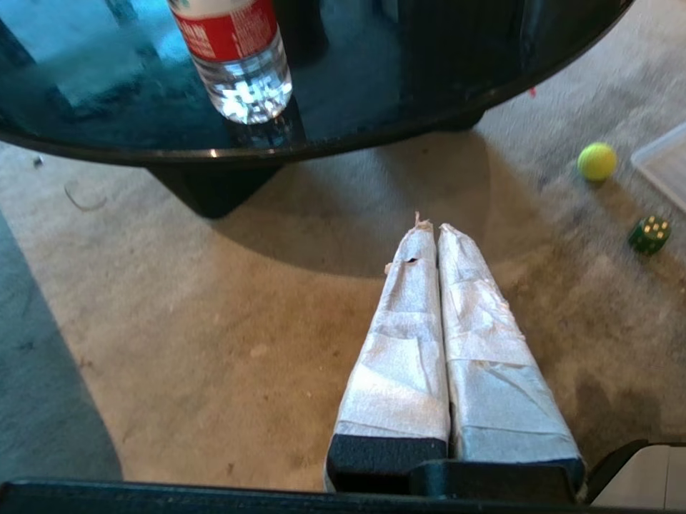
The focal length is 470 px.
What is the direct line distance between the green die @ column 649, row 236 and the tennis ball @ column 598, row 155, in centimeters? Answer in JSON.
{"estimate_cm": 17.8}

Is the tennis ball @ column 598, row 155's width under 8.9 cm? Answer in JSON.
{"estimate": true}

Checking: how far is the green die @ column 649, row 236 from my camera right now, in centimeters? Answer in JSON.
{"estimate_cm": 77.6}

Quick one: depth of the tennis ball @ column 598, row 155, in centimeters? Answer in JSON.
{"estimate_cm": 85.0}

